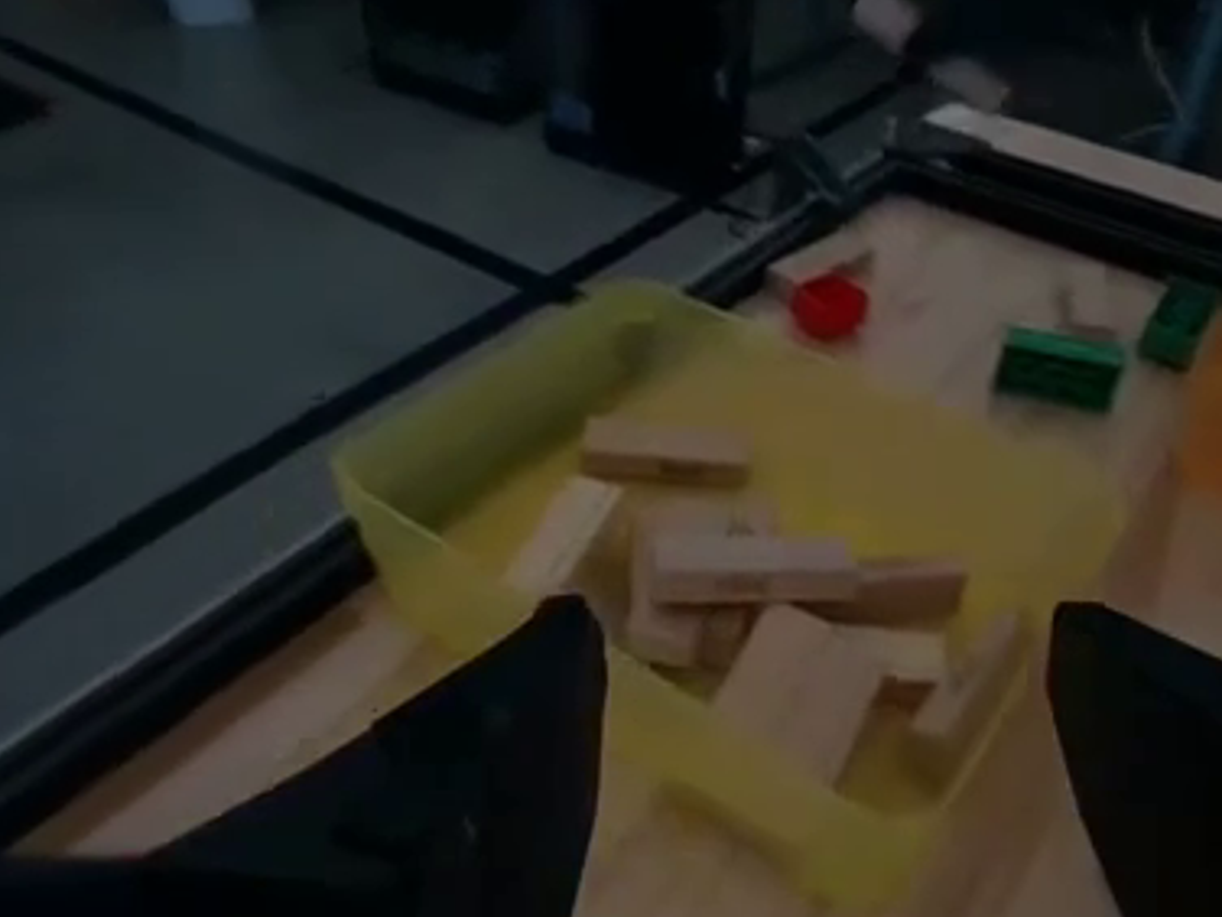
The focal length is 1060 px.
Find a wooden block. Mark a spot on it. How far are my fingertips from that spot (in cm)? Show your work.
Where the fingertips would meet: pixel (845, 658), depth ≈ 11.0 cm
Wooden block: pixel (635, 450), depth ≈ 48.2 cm
Ahead = object depth - fingertip depth = 48.2 - 11.0 = 37.2 cm
Right of the fingertips ≈ -6.2 cm
Down from the fingertips ≈ -3.0 cm
Distance = sqrt(ahead^2 + right^2 + down^2) = sqrt(37.2^2 + (-6.2)^2 + (-3.0)^2) = 37.8 cm
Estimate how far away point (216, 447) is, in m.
1.800
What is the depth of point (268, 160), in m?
2.639
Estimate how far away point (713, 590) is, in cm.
39.6
